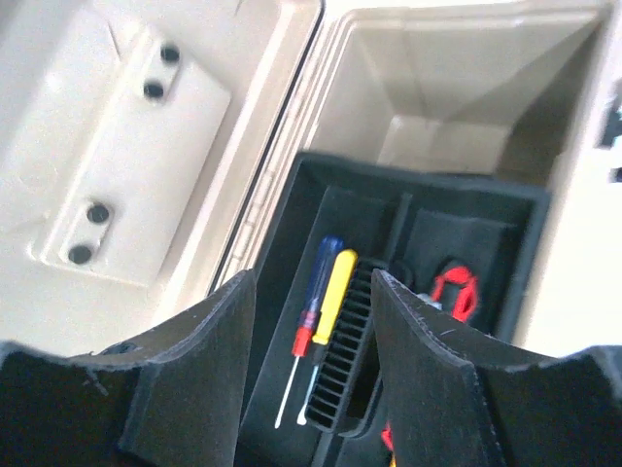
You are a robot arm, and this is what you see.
If a spotlight sweeping sideways lit the blue-red screwdriver at pixel column 319, row 283 first and then the pliers at pixel column 455, row 290, which way was it moving, left or right?
Answer:
right
If the photo were rotated 180 degrees, which side of the blue-red screwdriver at pixel column 319, row 283 would the pliers at pixel column 455, row 290 be on, right or left?
Answer:
left
